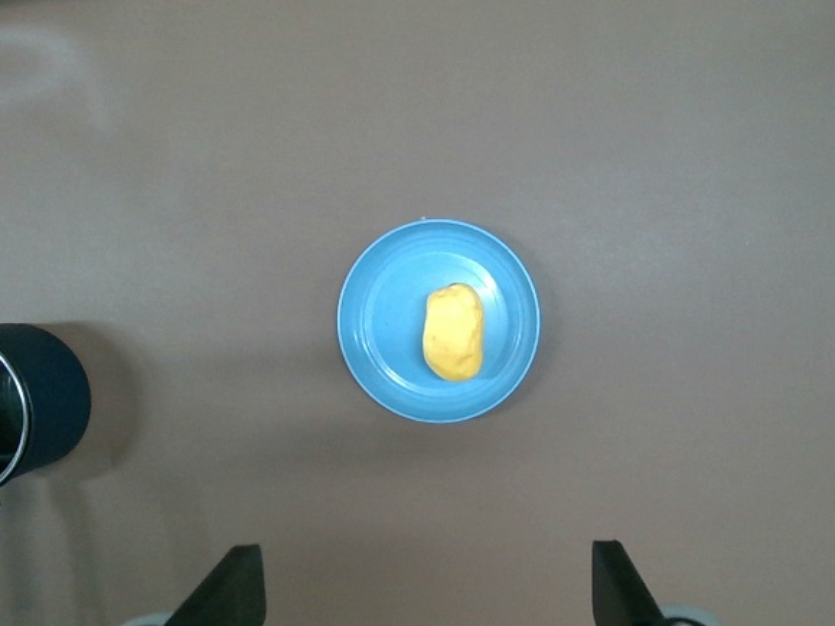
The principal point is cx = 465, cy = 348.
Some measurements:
What would the coordinates of the potato be in the camera's reference frame (x right, y down, z forward), in inches?
(-0.4, -0.6, 20.0)

